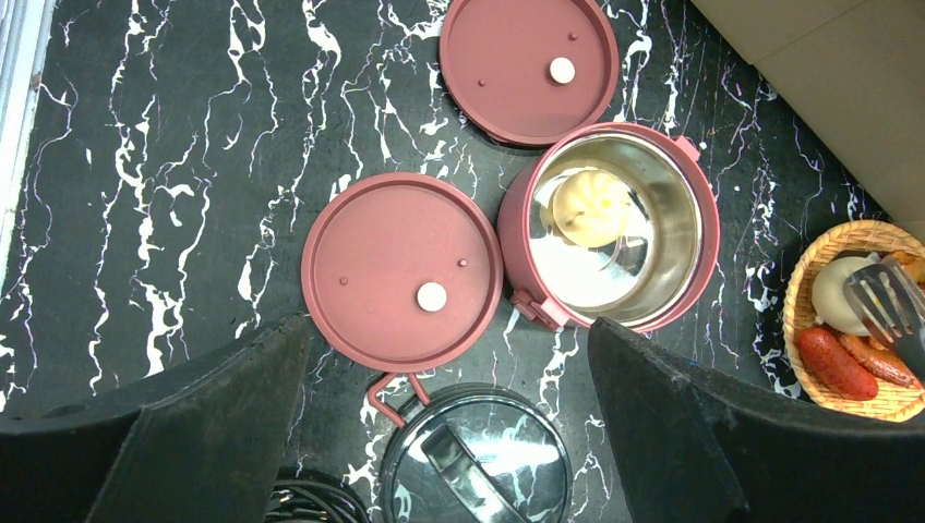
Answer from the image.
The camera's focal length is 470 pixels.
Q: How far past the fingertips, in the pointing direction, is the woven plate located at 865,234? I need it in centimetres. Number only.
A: 20.0
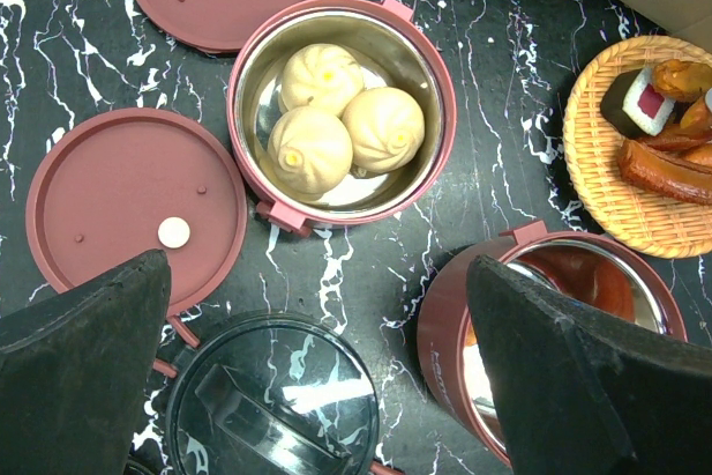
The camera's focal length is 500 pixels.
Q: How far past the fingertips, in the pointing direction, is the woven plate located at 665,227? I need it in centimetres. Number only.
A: 15.3
